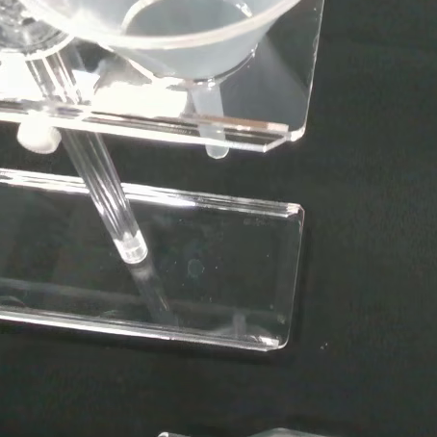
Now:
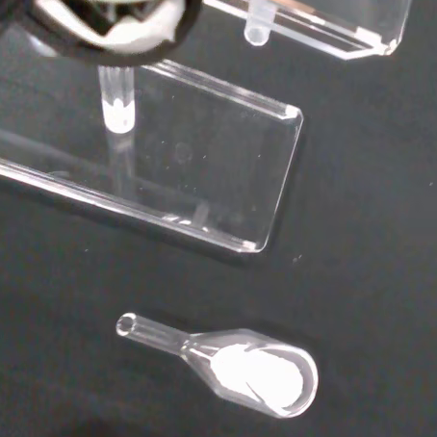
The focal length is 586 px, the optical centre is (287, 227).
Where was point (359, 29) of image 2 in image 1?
[269, 124]
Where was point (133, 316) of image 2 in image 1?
[167, 434]
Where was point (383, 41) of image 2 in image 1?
[291, 129]
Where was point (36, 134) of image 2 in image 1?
[63, 280]
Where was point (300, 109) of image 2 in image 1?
[300, 204]
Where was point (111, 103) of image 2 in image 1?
[120, 238]
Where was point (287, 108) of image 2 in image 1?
[288, 206]
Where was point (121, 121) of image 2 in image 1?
[135, 252]
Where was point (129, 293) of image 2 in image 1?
[164, 412]
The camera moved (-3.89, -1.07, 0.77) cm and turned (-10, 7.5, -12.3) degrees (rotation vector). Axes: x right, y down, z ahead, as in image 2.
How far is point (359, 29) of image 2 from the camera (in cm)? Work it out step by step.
Same point in image 1: (269, 124)
Lens distortion: small
With the camera's turn undone = (269, 124) rotated by (10, -7.5, 12.3) degrees = (224, 3)
Parallax in x = 224 - 359 = -135 px
Pixels from centre = 224 - 287 = -63 px
Depth = (focal length * move right - pixels from centre * move ahead) / parallax = (586 * (-3.89) - (-63) * 0.77) / (-135) = (-2279.54 - (-48.51)) / (-135) = -2231.03 / (-135) = 16.5 cm
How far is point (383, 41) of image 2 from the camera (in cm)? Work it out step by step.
Same point in image 1: (291, 129)
Lens distortion: small
With the camera's turn undone = (291, 129) rotated by (10, -7.5, 12.3) degrees = (246, 14)
Parallax in x = 246 - 383 = -137 px
Pixels from centre = 246 - 287 = -41 px
Depth = (focal length * move right - pixels from centre * move ahead) / parallax = (586 * (-3.89) - (-41) * 0.77) / (-137) = (-2279.54 - (-31.57)) / (-137) = -2247.97 / (-137) = 16.4 cm
